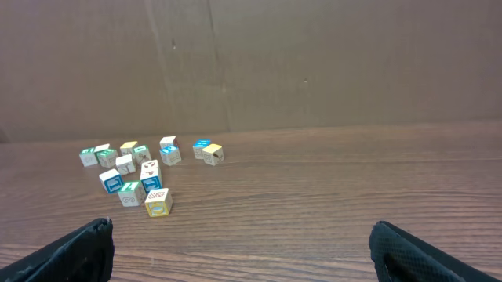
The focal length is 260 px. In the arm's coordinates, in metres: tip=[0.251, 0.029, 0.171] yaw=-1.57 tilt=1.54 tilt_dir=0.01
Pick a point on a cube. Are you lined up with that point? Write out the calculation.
Cube: at (213, 151)
Spot straight below the gripper: below the image
Gap right in the image ≈ -0.092 m
Gap up in the image ≈ 0.368 m
Image right, in the arm's axes = (cos(yaw), sin(yaw)) = (cos(-1.57), sin(-1.57)) = (0.001, -1.000)
Image up, in the arm's axes = (-sin(yaw), cos(yaw)) = (1.000, 0.001)
Move = gap right × image right + gap up × image up = -0.092 × (0.001, -1.000) + 0.368 × (1.000, 0.001) = (0.368, 0.092) m
New position = tip + move = (0.251, 0.029) + (0.368, 0.092) = (0.619, 0.121) m
Distance to move = √(0.368² + 0.092²) = 0.379 m
Lined up (within 0.02 m)? 0.379 ≥ 0.02, so no
